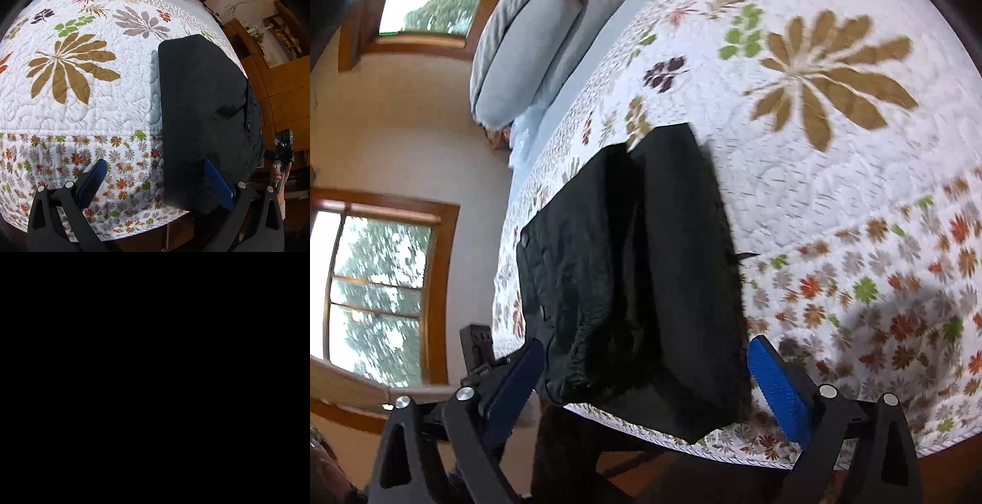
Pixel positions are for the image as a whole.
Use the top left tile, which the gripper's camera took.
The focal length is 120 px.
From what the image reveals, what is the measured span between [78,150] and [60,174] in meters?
0.04

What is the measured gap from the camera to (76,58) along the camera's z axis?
11.5 centimetres

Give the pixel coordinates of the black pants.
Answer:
[203,116]

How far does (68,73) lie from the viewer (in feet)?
0.35

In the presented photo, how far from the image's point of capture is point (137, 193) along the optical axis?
13.6cm

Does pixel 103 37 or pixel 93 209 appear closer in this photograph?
pixel 93 209

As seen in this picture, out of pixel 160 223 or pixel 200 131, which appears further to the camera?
pixel 160 223

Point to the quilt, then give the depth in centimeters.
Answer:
(97, 108), 12.3 centimeters

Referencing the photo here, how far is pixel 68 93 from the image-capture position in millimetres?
105

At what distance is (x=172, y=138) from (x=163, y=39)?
0.24 m

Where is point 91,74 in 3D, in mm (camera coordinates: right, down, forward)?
(-81, -67, 124)

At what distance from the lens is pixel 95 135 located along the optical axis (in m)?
0.12

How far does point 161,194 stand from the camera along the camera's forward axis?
0.510ft

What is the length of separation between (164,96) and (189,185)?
0.354ft

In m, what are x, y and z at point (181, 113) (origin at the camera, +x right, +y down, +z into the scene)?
(0.027, -0.016, 0.127)

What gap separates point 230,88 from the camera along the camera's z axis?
0.437 feet

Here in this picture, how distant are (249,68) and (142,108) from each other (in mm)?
1940

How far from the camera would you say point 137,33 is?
190 mm
